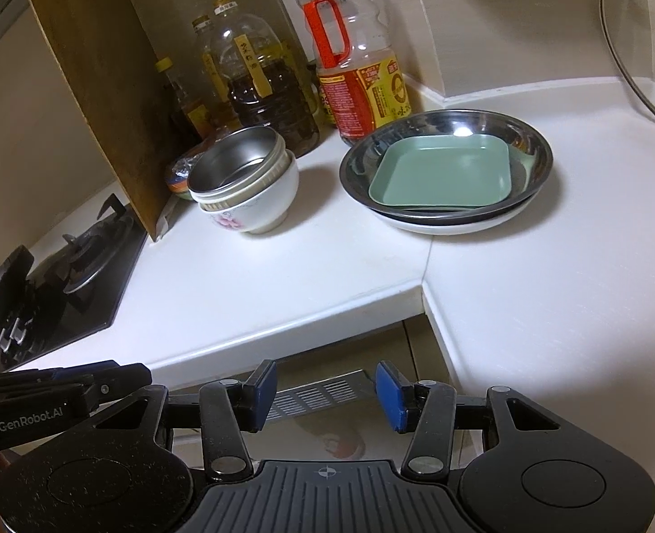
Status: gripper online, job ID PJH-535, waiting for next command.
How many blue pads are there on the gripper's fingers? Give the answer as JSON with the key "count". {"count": 2}
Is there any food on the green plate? No, the green plate is empty.
Estimate the true distance between point (x=172, y=166) and the steel dish at (x=447, y=133). Use inches. Leave out the unit. 15.8
What distance separates the green square plate at (x=440, y=171) from the camera? Use inches. Leave out the unit. 13.4
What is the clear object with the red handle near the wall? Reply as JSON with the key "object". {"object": "plastic bottle"}
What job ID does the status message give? PJH-535
